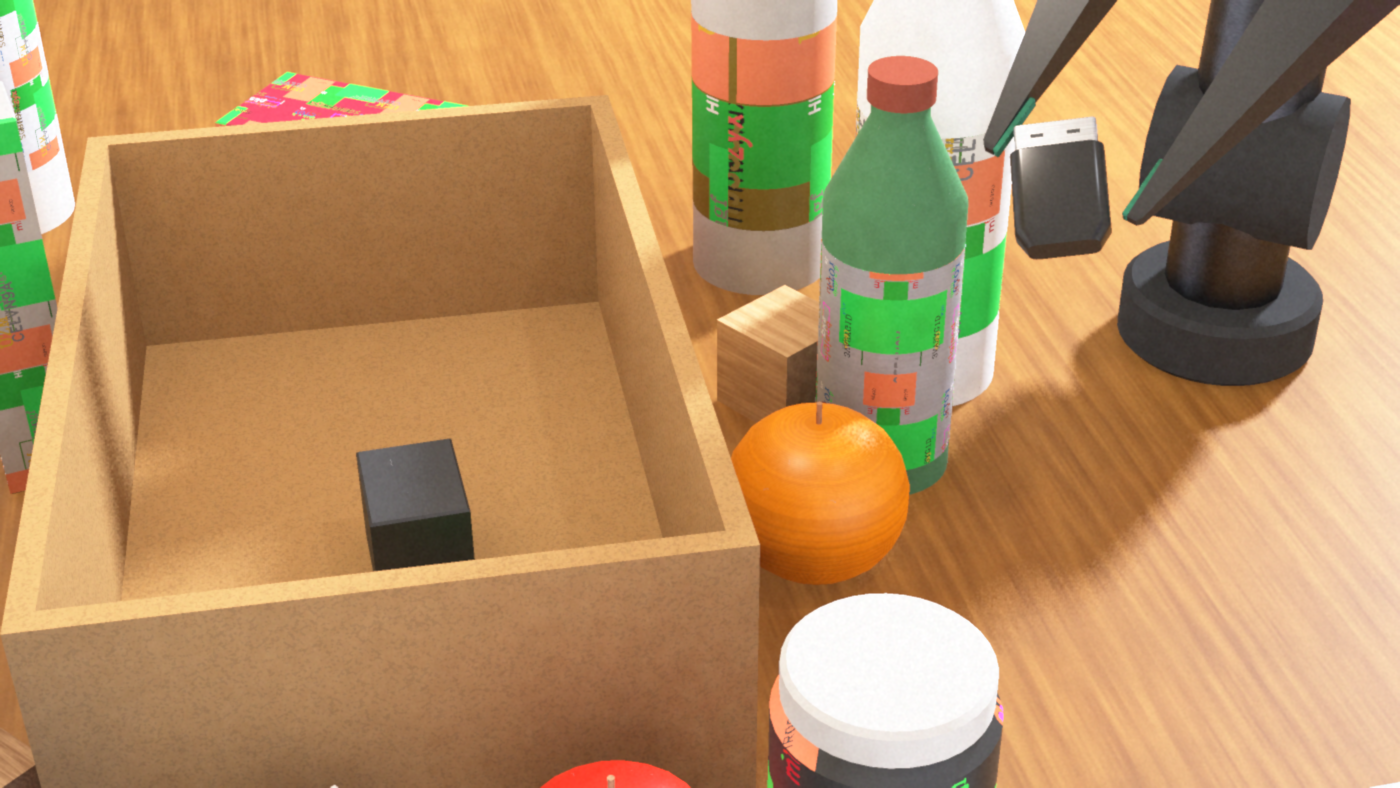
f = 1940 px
the jar at (885, 699) depth estimate (m) ... 0.58
the bottle at (894, 271) depth estimate (m) ... 0.84
the block at (414, 506) depth estimate (m) ... 0.82
the point at (549, 604) depth estimate (m) ... 0.69
